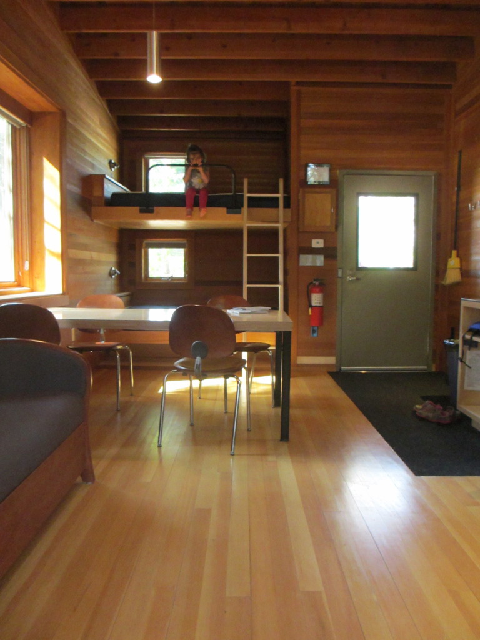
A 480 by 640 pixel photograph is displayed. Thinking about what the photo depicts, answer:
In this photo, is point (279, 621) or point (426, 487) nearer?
point (279, 621)

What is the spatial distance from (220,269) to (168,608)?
5.55 m

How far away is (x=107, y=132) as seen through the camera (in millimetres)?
5914

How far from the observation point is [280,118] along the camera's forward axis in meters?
6.44

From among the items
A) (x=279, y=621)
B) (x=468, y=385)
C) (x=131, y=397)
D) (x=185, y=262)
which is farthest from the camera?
(x=185, y=262)

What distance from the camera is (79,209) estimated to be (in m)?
4.71

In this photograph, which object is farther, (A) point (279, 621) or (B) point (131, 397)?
(B) point (131, 397)

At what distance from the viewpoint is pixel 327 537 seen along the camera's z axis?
6.19 ft

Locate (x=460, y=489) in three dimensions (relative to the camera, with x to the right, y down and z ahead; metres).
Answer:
(1.04, 0.80, 2.33)

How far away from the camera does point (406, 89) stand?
5.07 meters

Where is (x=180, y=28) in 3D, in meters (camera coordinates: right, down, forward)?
(-0.50, -2.43, 4.13)

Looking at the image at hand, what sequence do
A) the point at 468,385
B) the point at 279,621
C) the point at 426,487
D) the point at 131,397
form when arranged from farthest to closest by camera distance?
1. the point at 131,397
2. the point at 468,385
3. the point at 426,487
4. the point at 279,621

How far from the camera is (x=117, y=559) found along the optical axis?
173cm

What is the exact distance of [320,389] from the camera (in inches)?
172

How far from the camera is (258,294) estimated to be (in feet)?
22.2

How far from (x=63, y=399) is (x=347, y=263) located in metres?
3.72

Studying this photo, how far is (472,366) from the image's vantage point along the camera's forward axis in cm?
334

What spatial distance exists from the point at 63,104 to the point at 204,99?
201 centimetres

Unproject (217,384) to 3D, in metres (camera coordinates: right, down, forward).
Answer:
(-0.20, 0.58, 4.42)

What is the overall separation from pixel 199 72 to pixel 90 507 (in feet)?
14.6

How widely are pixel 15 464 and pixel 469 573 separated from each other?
153 cm

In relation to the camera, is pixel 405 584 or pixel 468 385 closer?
pixel 405 584

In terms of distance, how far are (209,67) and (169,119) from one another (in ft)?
5.19
